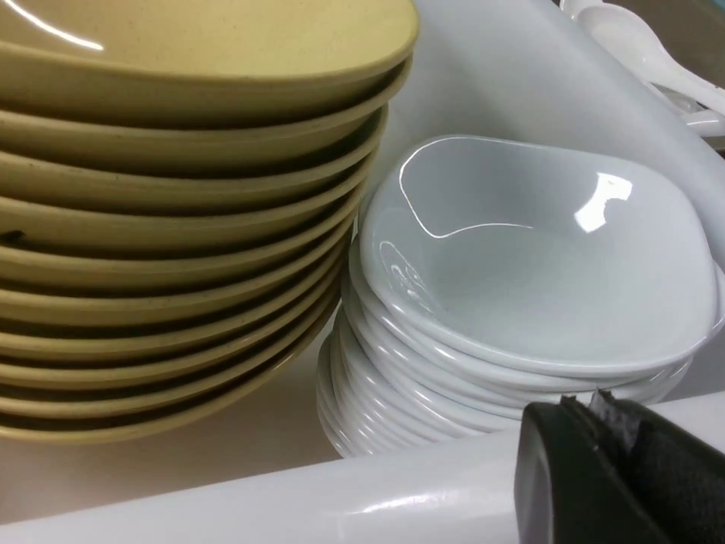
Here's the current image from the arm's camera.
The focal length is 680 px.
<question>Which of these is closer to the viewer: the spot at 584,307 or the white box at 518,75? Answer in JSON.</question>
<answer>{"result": "spot at 584,307"}</answer>
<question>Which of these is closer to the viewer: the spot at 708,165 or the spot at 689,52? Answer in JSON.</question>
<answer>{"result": "spot at 708,165"}</answer>
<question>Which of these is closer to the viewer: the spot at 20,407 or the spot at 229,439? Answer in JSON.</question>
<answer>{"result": "spot at 20,407"}</answer>
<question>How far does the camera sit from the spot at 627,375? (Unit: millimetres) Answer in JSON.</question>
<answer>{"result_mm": 231}</answer>
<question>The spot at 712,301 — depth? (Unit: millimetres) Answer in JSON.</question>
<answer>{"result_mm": 252}</answer>
